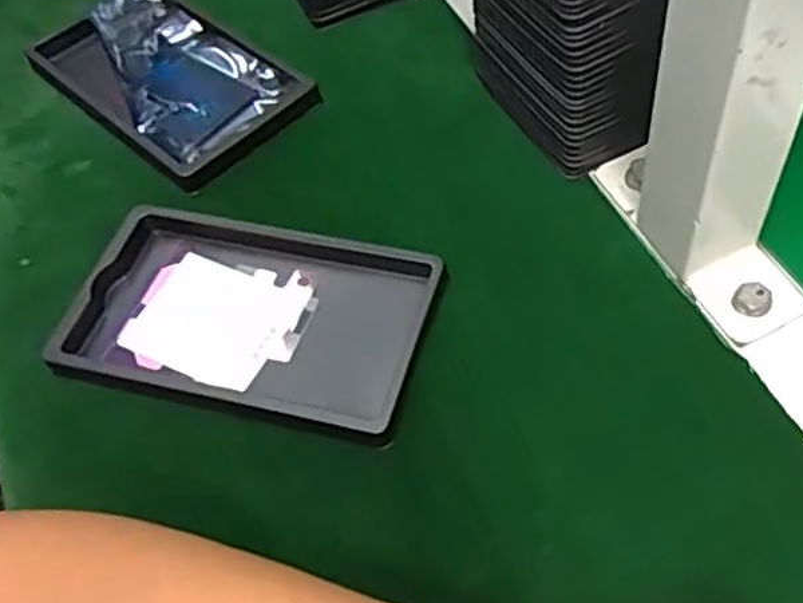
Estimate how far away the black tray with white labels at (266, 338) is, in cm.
36.1
